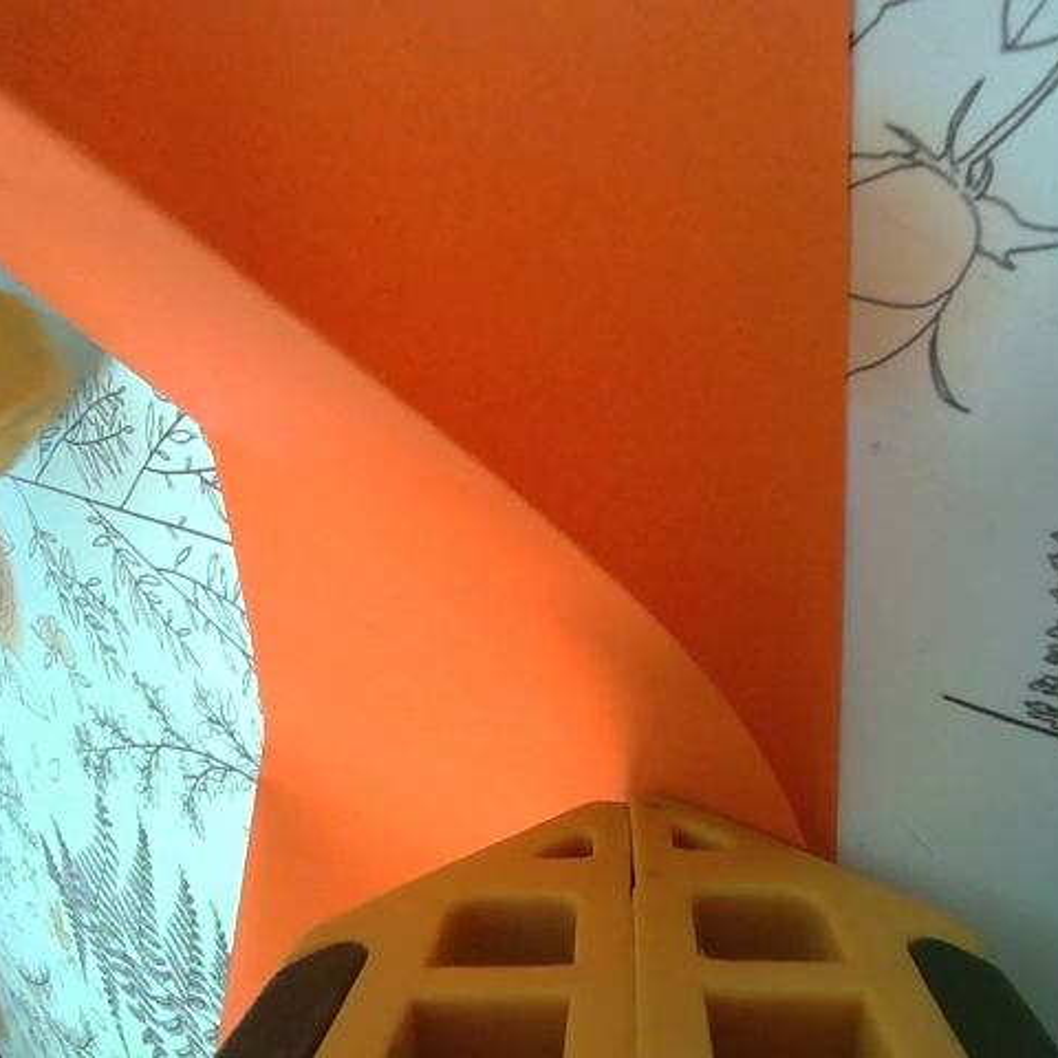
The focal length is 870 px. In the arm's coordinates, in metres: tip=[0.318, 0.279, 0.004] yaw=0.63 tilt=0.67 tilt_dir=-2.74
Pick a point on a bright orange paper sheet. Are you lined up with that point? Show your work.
Bright orange paper sheet: at (481, 274)
Going straight down, the gripper lands at: (638, 843)
Gap right in the picture ≈ -0.013 m
Gap up in the picture ≈ 0.059 m
Picture right, in the arm's axes = (cos(yaw), sin(yaw)) = (cos(0.63), sin(0.63)) = (0.808, 0.589)
Picture up, in the arm's axes = (-sin(yaw), cos(yaw)) = (-0.589, 0.808)
Move = gap right · picture right + gap up · picture up = -0.013 · (0.808, 0.589) + 0.059 · (-0.589, 0.808) = (-0.045, 0.040) m
Target = tip + move = (0.318, 0.279) + (-0.045, 0.040) = (0.273, 0.319) m
Length of the move = √((-0.045)² + 0.040²) = 0.060 m
Lined up (within 0.02 m)? 0.060 ≥ 0.02, so no
